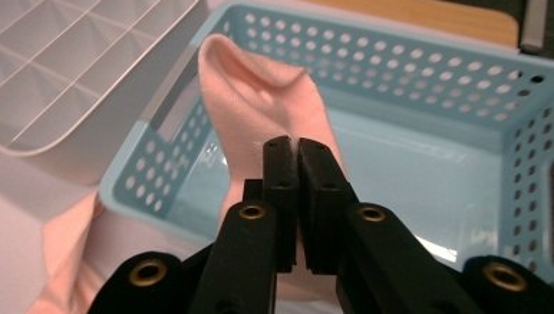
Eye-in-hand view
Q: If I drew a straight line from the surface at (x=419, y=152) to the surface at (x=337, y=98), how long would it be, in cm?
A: They're about 9 cm apart.
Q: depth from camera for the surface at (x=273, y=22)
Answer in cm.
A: Maybe 28 cm.
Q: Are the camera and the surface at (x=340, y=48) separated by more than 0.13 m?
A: yep
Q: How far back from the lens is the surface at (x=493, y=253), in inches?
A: Around 10 in.
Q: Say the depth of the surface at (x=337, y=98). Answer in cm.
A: About 32 cm.
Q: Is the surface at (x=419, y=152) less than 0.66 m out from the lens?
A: yep
